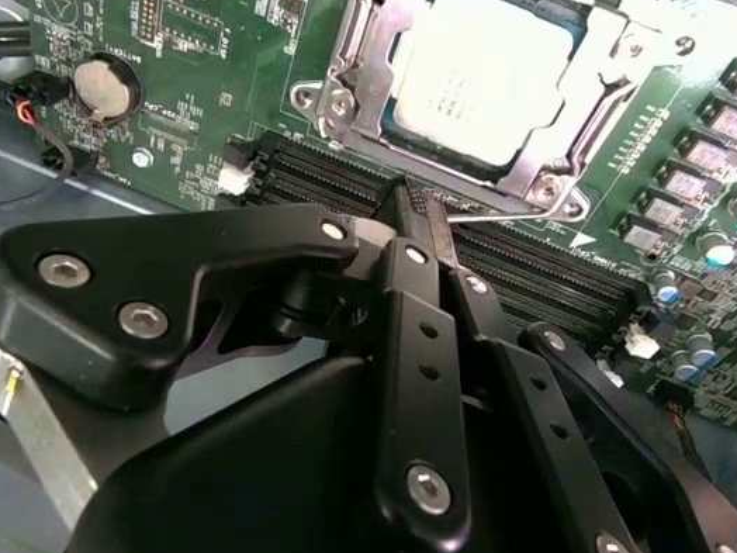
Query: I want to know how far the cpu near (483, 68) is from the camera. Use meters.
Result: 0.153 meters
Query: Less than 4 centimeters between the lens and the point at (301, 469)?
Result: No
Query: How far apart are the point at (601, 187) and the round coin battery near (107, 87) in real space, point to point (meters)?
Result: 0.166 meters
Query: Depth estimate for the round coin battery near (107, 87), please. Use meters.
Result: 0.184 meters
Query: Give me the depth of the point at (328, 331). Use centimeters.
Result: 11.6 centimeters
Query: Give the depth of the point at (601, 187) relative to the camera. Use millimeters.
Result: 176 millimeters
